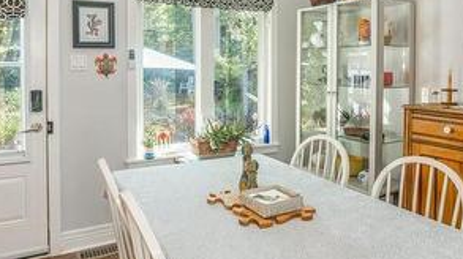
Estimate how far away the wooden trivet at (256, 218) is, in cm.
142.0
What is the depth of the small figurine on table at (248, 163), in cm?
165.3
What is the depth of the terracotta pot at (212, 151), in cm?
301.6
